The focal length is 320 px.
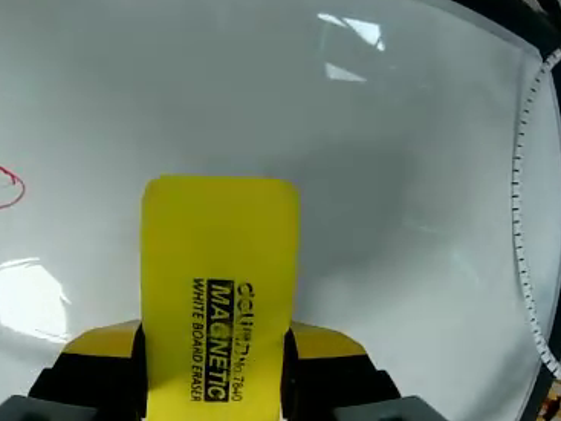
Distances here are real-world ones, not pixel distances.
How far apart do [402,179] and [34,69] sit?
0.711 ft

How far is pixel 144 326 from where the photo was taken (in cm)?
8.4

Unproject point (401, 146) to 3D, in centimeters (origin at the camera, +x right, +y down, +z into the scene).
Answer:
(7.3, -3.6, 18.1)

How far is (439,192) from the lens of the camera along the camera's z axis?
0.191m

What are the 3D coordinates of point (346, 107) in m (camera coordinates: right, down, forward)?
(0.038, -0.055, 0.170)

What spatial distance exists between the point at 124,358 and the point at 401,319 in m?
0.165

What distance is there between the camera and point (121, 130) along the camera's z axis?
0.450 ft

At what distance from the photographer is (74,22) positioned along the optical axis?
4.97 inches

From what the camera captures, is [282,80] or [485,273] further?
[485,273]

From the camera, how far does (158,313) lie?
85 mm

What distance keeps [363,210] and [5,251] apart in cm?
19.3

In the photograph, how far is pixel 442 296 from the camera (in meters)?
0.195

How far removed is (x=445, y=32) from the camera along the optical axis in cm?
19.6

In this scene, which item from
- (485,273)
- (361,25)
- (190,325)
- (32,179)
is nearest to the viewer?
(190,325)

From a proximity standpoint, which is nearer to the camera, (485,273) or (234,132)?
(234,132)

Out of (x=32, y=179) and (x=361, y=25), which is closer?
(x=32, y=179)

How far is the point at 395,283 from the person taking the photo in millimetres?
182

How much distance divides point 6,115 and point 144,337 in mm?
138

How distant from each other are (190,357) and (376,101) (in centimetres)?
16.1

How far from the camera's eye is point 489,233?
0.209 m

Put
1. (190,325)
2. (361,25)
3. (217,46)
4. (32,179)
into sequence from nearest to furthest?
(190,325) < (32,179) < (217,46) < (361,25)

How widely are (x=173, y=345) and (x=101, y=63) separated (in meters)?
0.137

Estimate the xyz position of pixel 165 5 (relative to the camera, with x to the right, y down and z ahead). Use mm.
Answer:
(-57, -111, 140)
